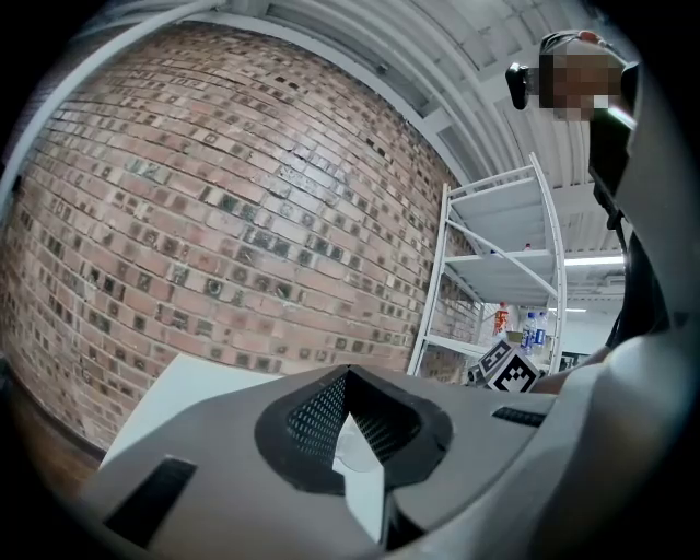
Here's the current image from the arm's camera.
* **the surface at (337, 416) depth value (centimeters):** 8.3
* **real distance the surface at (264, 308) to the surface at (337, 210) (centimeters):** 42.8
* **the surface at (404, 278) camera depth (centimeters):** 77.1
